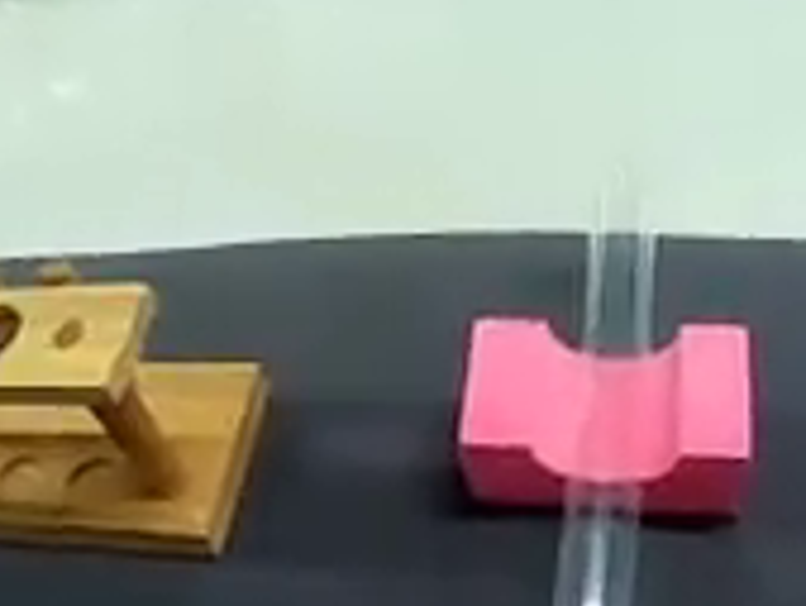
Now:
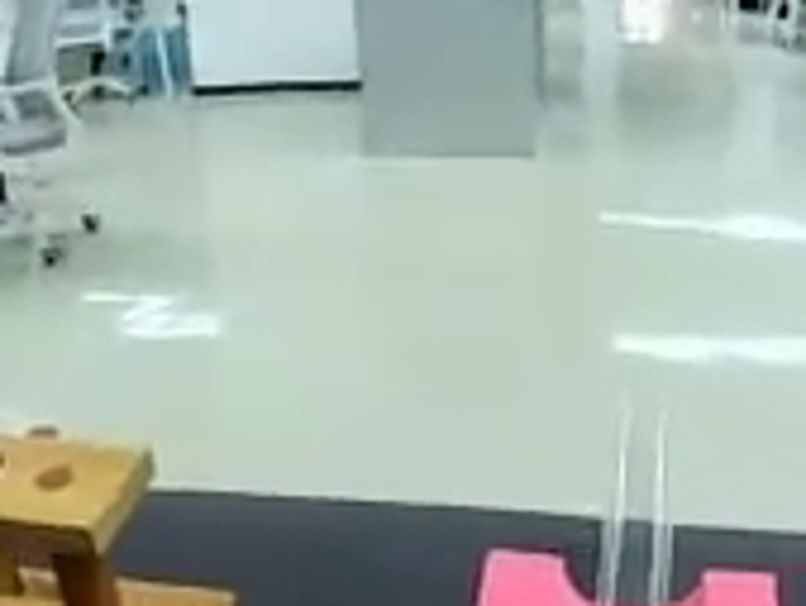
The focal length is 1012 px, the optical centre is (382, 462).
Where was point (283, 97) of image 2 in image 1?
out of view
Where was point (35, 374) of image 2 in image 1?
[82, 58]
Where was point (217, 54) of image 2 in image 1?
out of view
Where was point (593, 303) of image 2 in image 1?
out of view
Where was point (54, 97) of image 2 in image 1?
out of view
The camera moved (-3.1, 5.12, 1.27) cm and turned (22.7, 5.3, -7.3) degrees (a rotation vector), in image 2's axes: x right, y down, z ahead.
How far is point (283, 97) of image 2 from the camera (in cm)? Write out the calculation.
Match in image 1: out of view, so can't triangulate
Estimated depth: about 488.5 cm
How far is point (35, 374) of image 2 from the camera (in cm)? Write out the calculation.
Match in image 1: (82, 58)
Lens distortion: too large to triangulate
Estimated depth: about 230.3 cm
